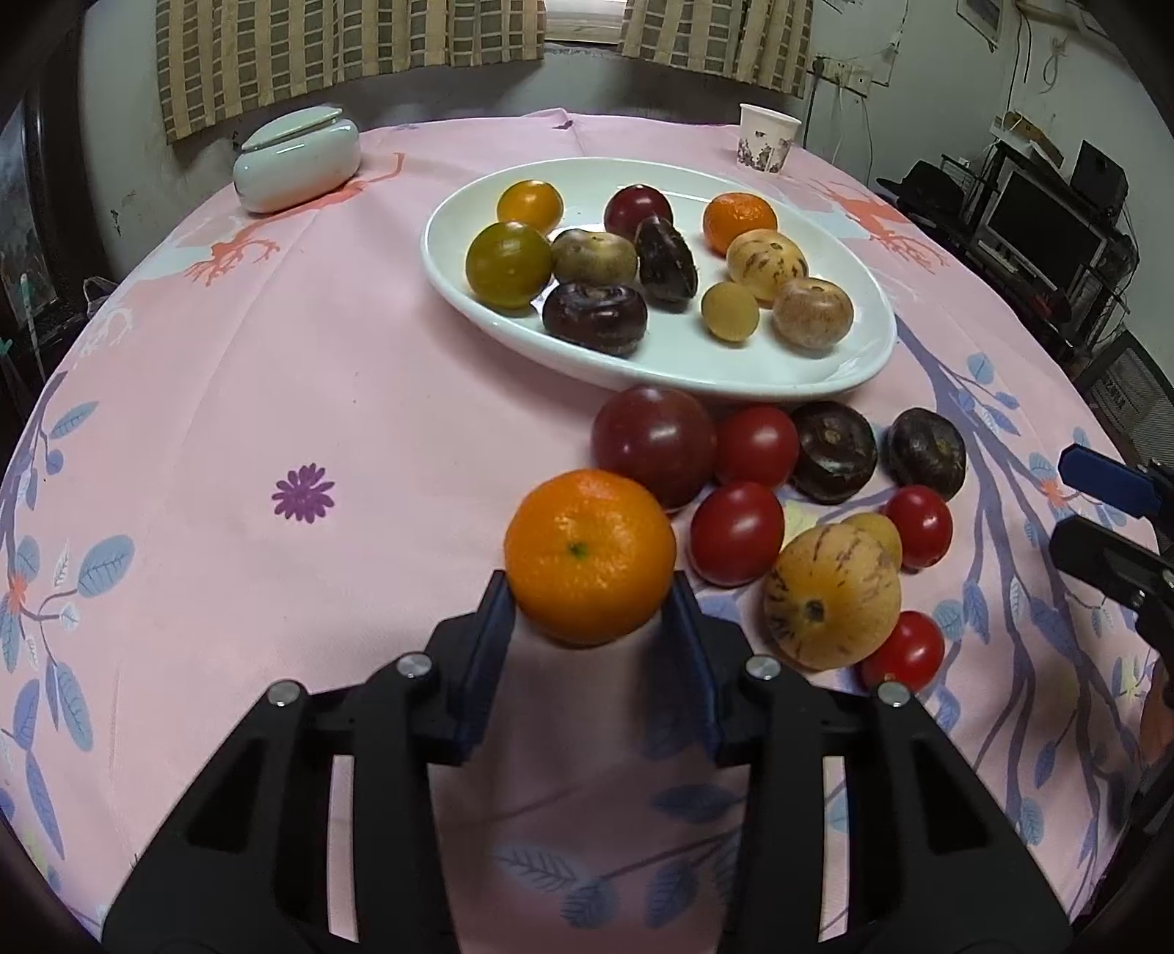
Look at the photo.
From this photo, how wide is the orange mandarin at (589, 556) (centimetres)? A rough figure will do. About 4 cm
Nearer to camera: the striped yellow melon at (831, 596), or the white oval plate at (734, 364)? The striped yellow melon
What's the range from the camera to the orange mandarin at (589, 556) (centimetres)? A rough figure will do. About 10 cm
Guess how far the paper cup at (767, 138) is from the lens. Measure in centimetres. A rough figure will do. About 37 cm
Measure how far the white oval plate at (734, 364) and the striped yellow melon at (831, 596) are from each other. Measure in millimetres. About 119 mm
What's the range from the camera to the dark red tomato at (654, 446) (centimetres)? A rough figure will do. About 13 cm
